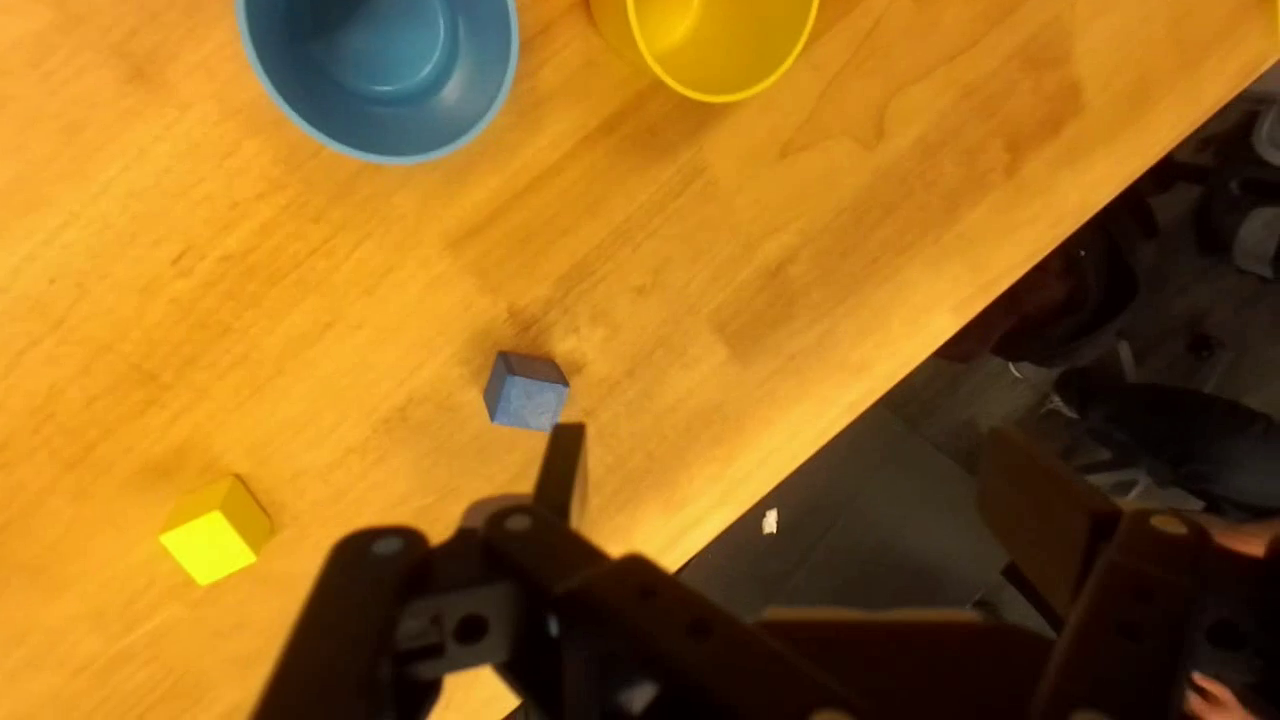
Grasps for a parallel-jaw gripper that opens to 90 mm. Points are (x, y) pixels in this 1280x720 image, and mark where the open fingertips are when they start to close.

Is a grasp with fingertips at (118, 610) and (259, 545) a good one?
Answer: No

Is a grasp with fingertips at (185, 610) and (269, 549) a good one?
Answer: No

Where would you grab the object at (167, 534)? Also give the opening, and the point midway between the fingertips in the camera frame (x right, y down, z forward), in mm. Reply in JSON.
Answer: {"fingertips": [[136, 490], [294, 545]], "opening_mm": 78, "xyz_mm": [-211, 78, 368]}

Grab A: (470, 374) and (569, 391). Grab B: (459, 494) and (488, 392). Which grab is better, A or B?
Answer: A

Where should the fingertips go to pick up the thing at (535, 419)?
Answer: [[456, 407], [584, 359]]

